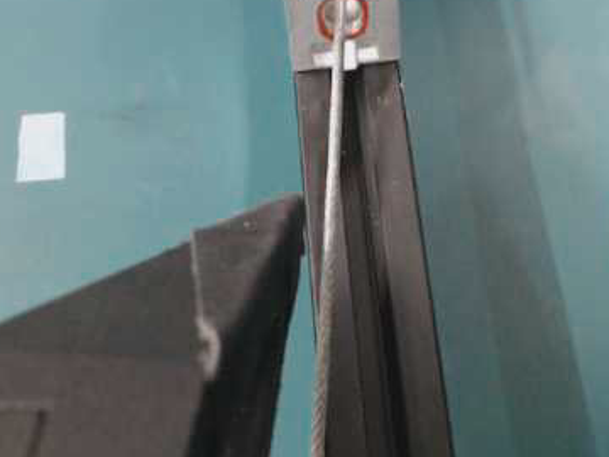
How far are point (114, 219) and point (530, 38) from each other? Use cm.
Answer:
10.1 cm.
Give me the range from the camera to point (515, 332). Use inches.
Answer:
8.5 in.
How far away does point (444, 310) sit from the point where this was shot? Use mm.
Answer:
218 mm.
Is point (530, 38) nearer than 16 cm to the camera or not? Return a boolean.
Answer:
False
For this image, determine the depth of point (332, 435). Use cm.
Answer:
17.1 cm.
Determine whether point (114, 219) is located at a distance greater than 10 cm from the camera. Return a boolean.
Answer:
True
